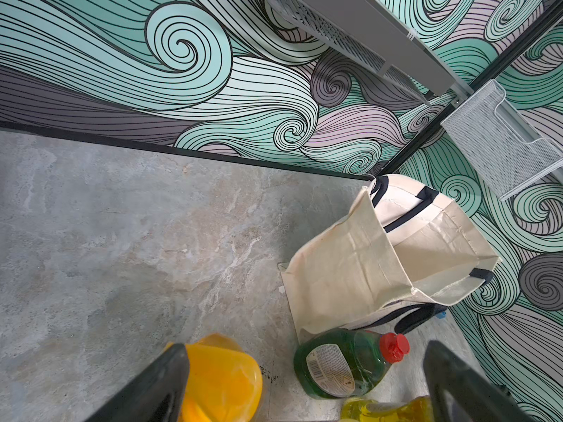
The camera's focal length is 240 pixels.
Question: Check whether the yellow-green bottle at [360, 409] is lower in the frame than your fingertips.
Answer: Yes

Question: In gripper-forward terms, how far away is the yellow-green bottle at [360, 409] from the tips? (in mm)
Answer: Around 140 mm

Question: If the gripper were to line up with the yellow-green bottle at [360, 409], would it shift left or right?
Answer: Right

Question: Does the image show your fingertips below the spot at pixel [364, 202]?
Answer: Yes

